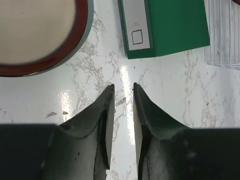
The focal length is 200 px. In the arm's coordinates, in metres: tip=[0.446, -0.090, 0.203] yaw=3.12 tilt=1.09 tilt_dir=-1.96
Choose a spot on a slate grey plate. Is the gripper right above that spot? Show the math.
Slate grey plate: pixel (90, 6)
Spot straight below the gripper: (53, 86)
Gap right in the image ≈ 0.043 m
Gap up in the image ≈ 0.124 m
Image right, in the arm's axes = (cos(yaw), sin(yaw)) = (cos(3.12), sin(3.12)) = (-1.000, 0.022)
Image up, in the arm's axes = (-sin(yaw), cos(yaw)) = (-0.022, -1.000)
Move = gap right × image right + gap up × image up = 0.043 × (-1.000, 0.022) + 0.124 × (-0.022, -1.000) = (-0.046, -0.123) m
New position = tip + move = (0.446, -0.090) + (-0.046, -0.123) = (0.400, -0.213) m
Distance to move = √((-0.046)² + (-0.123)²) = 0.131 m
Lined up (within 0.02 m)? 0.131 ≥ 0.02, so no
